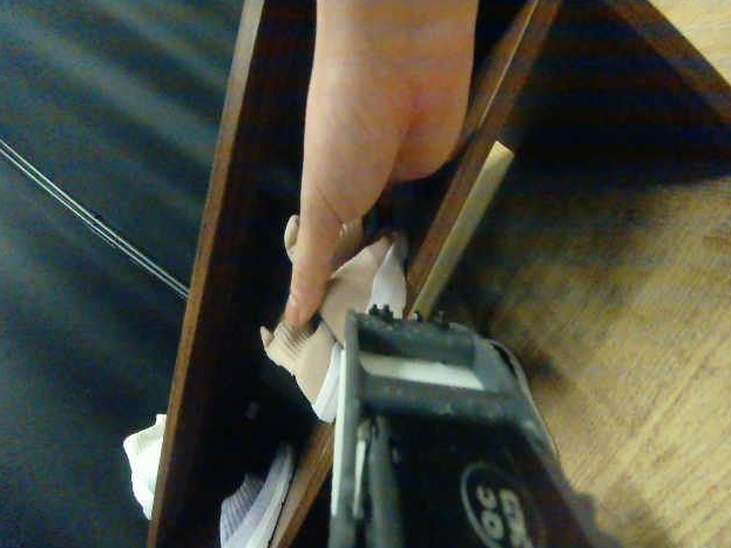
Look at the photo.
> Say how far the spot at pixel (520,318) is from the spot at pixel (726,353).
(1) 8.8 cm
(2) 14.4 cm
(2)
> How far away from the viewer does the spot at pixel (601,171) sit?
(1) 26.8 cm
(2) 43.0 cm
(1)
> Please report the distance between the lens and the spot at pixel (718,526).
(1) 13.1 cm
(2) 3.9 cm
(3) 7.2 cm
(1)
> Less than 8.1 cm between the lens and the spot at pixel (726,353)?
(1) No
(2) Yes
(1)
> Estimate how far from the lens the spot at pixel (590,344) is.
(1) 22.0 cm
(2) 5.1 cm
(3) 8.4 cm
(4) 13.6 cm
(1)
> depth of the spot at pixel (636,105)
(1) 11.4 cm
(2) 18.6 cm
(2)
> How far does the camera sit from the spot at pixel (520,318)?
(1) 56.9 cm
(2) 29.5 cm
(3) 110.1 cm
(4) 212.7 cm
(2)
